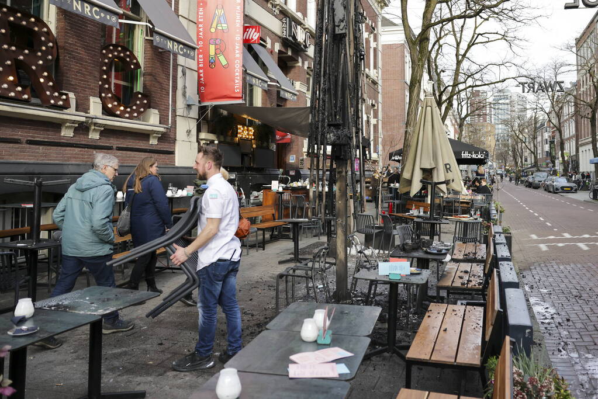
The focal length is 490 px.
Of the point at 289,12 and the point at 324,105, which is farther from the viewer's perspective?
the point at 289,12

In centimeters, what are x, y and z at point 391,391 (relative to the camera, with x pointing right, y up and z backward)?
(78, -162, -412)

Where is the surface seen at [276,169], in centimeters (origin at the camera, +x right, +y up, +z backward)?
(-84, 113, -1858)

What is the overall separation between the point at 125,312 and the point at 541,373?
5.04 metres

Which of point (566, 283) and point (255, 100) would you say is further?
point (255, 100)

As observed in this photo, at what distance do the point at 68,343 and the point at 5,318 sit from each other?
2130 mm

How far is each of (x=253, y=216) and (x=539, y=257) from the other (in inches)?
256

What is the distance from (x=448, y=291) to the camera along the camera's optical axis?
22.4 ft

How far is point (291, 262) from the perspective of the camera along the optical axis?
394 inches

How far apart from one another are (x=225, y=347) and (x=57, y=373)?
158 cm

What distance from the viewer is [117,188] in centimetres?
1066

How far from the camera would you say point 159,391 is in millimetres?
4062

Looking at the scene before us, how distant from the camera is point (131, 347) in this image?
200 inches

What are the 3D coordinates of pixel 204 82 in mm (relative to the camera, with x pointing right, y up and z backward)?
(-2488, 3107, -12977)

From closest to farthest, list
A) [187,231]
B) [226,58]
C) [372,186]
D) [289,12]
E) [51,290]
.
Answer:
[187,231] < [51,290] < [226,58] < [289,12] < [372,186]

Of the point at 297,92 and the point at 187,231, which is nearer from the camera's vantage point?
the point at 187,231

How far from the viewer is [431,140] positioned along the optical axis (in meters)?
9.42

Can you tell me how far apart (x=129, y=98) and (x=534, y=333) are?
31.9ft

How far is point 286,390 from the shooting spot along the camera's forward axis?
2.39 m

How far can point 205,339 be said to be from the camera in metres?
4.48

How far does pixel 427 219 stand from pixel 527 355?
6102mm

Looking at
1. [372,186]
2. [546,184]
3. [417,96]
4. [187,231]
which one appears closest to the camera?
[187,231]

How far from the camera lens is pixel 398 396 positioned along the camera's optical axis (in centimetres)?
298
